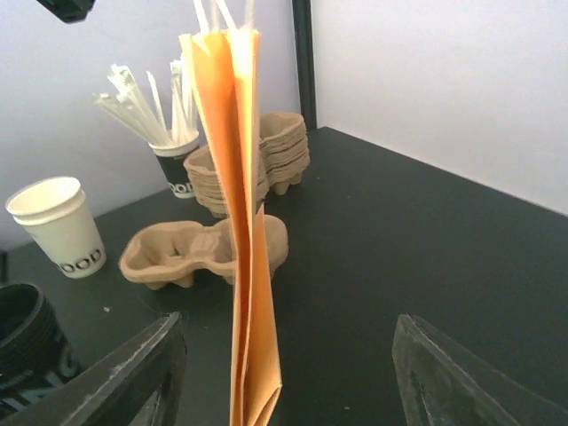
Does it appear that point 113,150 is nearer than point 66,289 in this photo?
No

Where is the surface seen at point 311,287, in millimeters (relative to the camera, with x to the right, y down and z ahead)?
(40, 92, 439)

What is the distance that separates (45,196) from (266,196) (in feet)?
1.10

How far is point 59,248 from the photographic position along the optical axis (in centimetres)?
46.5

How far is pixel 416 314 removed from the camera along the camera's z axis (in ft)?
1.27

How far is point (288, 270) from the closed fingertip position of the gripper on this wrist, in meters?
0.38

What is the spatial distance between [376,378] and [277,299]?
146mm

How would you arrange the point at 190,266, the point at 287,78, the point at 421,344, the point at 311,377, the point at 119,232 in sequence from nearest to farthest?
the point at 421,344, the point at 311,377, the point at 190,266, the point at 119,232, the point at 287,78

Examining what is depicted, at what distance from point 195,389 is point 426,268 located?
30.7 centimetres

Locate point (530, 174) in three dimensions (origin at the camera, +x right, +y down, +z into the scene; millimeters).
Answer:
(375, -60, 516)

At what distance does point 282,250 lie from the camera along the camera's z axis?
42.8 centimetres

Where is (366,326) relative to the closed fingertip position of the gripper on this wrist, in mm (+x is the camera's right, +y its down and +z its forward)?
(92, 90, 287)

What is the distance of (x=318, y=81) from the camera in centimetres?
82.9

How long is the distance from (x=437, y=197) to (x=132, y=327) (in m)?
0.49

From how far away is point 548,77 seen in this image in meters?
0.45

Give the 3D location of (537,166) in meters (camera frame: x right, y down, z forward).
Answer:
(0.376, -0.070, 0.503)

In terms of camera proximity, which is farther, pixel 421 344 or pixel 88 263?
pixel 88 263

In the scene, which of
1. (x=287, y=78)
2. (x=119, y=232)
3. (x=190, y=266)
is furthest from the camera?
(x=287, y=78)

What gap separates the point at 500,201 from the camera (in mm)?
538

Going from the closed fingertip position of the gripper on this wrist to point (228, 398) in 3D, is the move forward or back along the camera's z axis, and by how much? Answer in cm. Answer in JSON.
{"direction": "forward", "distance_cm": 23.7}

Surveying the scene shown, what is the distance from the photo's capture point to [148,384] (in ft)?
0.24

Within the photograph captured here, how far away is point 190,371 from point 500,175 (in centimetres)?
53.9

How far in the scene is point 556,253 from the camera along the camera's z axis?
436 millimetres

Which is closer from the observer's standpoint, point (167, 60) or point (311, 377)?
point (311, 377)

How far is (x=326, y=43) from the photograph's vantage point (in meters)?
0.76

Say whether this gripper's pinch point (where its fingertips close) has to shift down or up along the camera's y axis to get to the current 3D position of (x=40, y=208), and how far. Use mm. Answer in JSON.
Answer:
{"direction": "up", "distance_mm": 41}

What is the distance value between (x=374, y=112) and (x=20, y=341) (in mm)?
678
